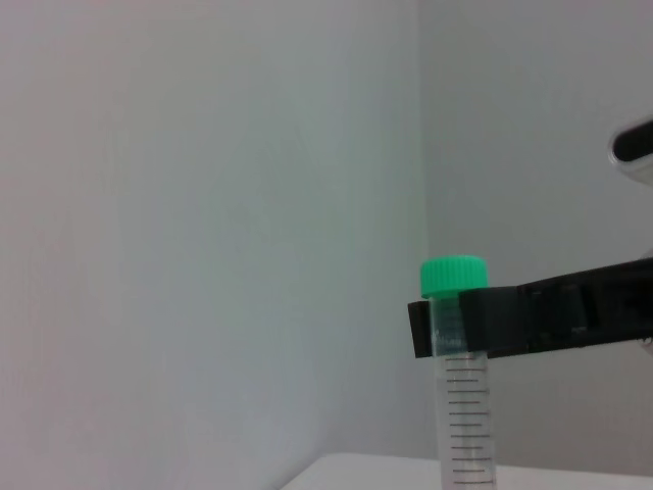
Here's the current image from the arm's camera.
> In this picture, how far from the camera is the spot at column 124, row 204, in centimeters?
It's 52.9 cm away.
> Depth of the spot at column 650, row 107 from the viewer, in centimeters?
Depth: 93.2 cm.
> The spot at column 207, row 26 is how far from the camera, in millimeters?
That's 637 mm.
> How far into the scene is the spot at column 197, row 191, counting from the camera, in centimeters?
Approximately 60.7 cm.
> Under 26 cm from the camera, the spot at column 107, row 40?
No
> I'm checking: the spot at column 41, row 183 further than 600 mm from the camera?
No
